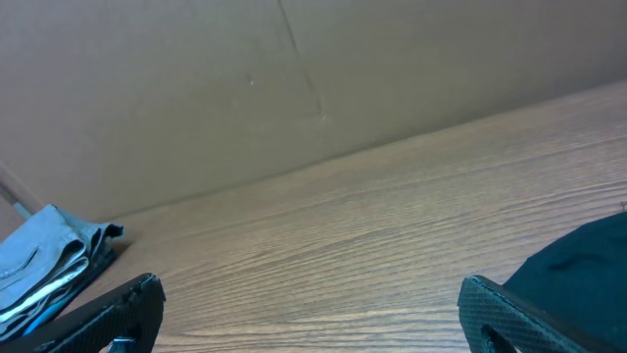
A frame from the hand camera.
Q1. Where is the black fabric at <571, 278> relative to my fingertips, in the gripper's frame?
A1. Right: 20.7 centimetres, down: 10.7 centimetres, forward: 12.3 centimetres

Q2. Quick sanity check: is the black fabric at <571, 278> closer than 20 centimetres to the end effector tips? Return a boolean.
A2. False

